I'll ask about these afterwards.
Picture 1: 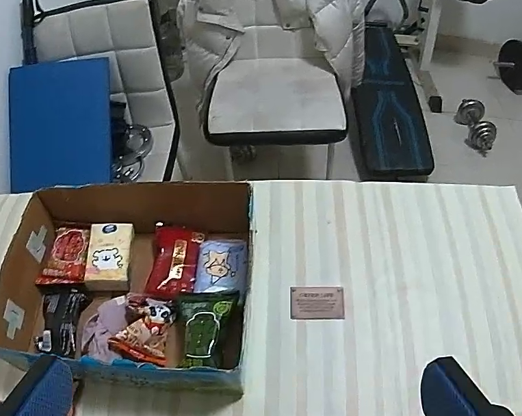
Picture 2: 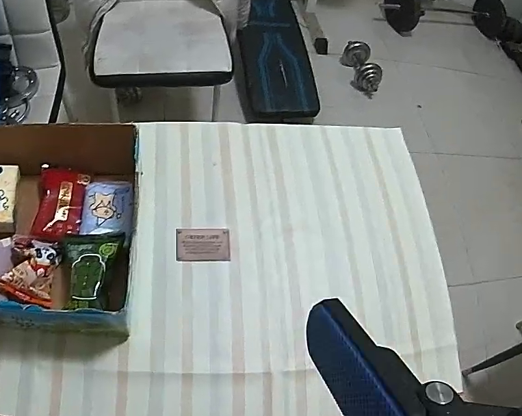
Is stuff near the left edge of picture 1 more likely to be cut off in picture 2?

Yes

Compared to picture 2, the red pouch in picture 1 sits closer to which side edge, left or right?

Right

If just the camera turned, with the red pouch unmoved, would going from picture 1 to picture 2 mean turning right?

Yes

